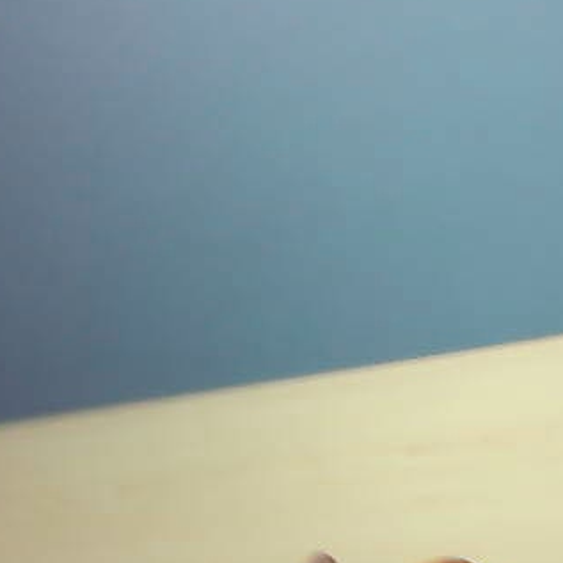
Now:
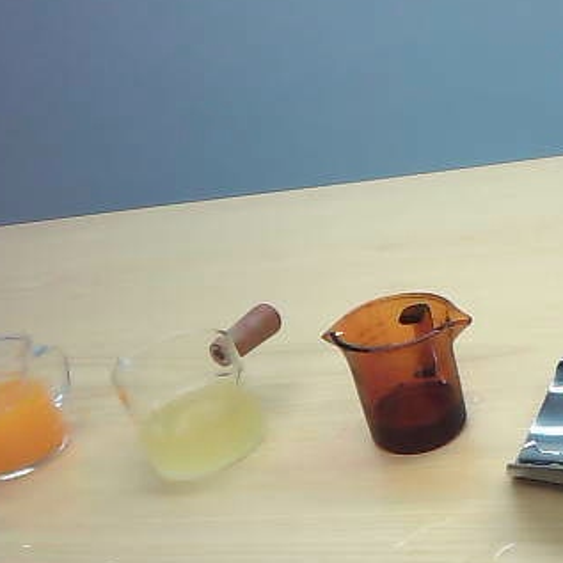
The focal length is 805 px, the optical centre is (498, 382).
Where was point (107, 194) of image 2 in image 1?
[128, 327]
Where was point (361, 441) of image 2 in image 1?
out of view
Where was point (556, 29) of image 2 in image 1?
[543, 161]
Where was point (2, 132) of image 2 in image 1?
[27, 275]
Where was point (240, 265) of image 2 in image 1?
[285, 472]
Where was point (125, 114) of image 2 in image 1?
[144, 255]
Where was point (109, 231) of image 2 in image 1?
[158, 426]
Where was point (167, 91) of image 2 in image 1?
[183, 233]
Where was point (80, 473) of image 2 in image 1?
out of view
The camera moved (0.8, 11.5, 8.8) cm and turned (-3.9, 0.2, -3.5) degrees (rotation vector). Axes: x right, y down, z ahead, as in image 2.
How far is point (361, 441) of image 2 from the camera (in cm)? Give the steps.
In image 1: out of view, so can't triangulate
Depth ≈ 41.0 cm
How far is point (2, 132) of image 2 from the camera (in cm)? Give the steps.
In image 1: (27, 275)
Lens distortion: small
Without the rotation = (27, 275) rotated by (3.9, -0.2, 3.5) degrees = (26, 189)
Disparity in y = 189 − 132 = 57 px
Pixels from centre = 189 − 382 = -193 px
Depth = (focal length × move down − pixels from centre × move ahead) / disparity = (805 × 11.5 − (-193) × 8.8) / 57 = (9257.5 − (-1698.4)) / 57 = 10955.9 / 57 = 192.2 cm
